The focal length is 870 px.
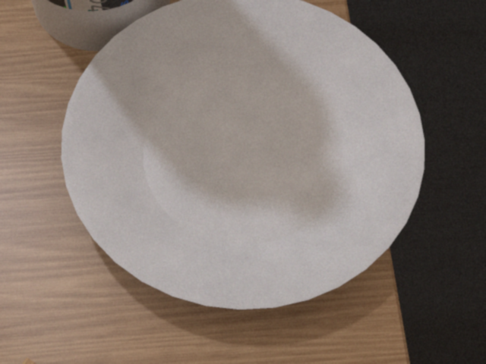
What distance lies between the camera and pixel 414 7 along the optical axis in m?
1.614

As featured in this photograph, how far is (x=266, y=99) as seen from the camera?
524 mm

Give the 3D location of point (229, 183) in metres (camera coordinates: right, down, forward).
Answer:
(-0.008, 0.001, 0.499)

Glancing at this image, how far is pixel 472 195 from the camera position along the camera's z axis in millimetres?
1444

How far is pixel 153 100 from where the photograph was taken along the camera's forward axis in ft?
1.705

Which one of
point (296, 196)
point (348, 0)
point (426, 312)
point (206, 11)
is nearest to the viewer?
point (296, 196)

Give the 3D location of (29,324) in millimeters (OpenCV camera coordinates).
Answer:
(-113, 76, 463)

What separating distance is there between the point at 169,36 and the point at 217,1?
0.119ft

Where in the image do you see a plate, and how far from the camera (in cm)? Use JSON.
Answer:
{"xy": [243, 151], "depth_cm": 50.8}

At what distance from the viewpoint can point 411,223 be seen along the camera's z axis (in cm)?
141.9

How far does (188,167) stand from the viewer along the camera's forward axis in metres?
0.503

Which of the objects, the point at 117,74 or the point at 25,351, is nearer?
the point at 25,351

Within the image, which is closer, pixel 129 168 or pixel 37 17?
pixel 129 168

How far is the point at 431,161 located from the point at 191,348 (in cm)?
107.5

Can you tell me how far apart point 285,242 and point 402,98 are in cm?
11.0

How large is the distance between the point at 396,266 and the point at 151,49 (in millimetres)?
935

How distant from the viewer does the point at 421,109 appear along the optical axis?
151.6 cm

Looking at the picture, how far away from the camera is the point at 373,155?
50.1 cm
